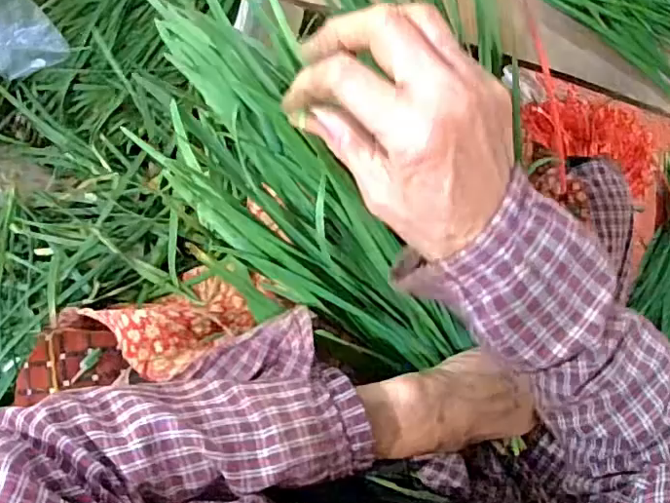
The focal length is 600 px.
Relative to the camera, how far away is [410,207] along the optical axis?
262 mm

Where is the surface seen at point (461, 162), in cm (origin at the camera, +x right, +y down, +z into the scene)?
(5.3, -3.5, 24.7)

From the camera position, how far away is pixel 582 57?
19.23 inches

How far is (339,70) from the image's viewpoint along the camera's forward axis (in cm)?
24.9

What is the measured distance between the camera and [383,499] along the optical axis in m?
0.376

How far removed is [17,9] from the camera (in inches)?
21.39

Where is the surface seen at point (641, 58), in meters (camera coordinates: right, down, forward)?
(0.303, -0.163, 0.500)

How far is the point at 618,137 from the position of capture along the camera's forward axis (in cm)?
83.9

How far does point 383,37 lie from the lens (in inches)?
9.52

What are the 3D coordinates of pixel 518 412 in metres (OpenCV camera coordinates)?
(0.127, 0.111, 0.387)

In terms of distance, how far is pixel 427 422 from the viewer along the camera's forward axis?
364 mm

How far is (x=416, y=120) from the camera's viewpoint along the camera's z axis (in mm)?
240
